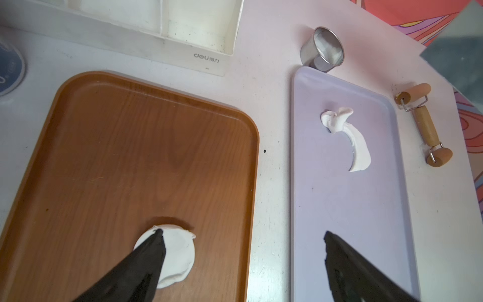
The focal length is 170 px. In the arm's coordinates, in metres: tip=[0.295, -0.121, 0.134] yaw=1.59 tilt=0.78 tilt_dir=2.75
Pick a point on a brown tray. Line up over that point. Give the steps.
Brown tray: at (104, 156)
Spot straight below the gripper: (206, 216)
Gap right in the image: about -0.110 m
Gap up in the image: about 0.062 m
Image right, in the arm's axes = (cos(yaw), sin(yaw)) = (cos(1.59), sin(1.59)) = (-0.019, 1.000)
Image up, in the arm's axes = (-sin(yaw), cos(yaw)) = (-1.000, -0.019)
Move = gap right * image right + gap up * image up = -0.110 * (-0.019, 1.000) + 0.062 * (-1.000, -0.019) = (-0.060, -0.111) m
Target = tip + move = (0.295, -0.121) + (-0.060, -0.111) = (0.235, -0.232) m
Distance to move = sqrt((-0.060)^2 + (-0.111)^2) = 0.126 m
Already lined up (within 0.02 m)? 0.126 >= 0.02, so no
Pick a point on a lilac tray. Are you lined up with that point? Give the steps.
Lilac tray: at (339, 222)
Spot straight below the gripper: (206, 216)
Gap right in the image: about 0.215 m
Gap up in the image: about -0.018 m
Image right, in the arm's axes = (cos(yaw), sin(yaw)) = (cos(1.59), sin(1.59)) = (-0.019, 1.000)
Image up, in the arm's axes = (-sin(yaw), cos(yaw)) = (-1.000, -0.019)
Move = gap right * image right + gap up * image up = 0.215 * (-0.019, 1.000) + (-0.018) * (-1.000, -0.019) = (0.014, 0.215) m
Target = tip + move = (0.295, -0.121) + (0.014, 0.215) = (0.309, 0.094) m
Distance to move = sqrt(0.014^2 + 0.215^2) = 0.215 m
Lined up (within 0.02 m)? 0.215 >= 0.02, so no
